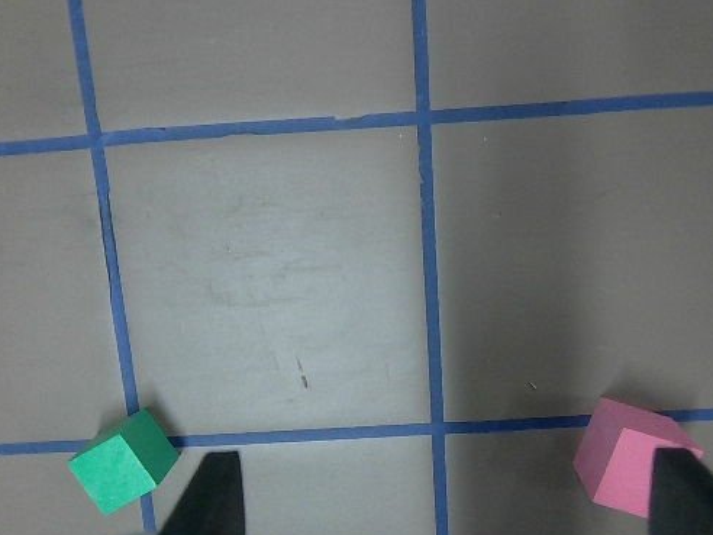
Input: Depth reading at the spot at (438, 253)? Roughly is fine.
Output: 502 mm
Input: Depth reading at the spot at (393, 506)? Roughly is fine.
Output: 539 mm
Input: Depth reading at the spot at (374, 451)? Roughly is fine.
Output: 532 mm
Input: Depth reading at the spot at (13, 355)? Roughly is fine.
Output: 541 mm
